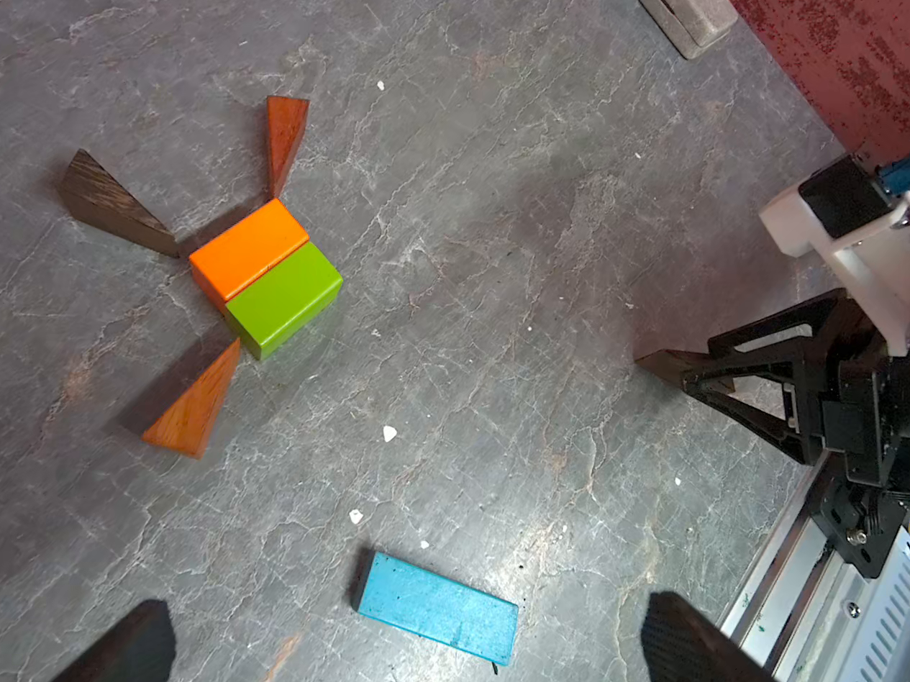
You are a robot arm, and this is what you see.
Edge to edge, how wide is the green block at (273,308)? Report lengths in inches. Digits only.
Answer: 1.3
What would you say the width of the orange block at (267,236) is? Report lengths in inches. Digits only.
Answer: 1.2
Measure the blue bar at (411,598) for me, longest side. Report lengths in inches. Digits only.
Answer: 3.5
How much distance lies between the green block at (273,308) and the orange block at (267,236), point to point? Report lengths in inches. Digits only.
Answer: 1.6
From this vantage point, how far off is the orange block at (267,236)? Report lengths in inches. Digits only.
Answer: 10.7
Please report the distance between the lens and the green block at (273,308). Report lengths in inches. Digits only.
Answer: 10.3
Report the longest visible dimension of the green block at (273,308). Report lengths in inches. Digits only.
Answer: 2.5
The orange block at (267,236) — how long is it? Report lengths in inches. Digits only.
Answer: 2.5
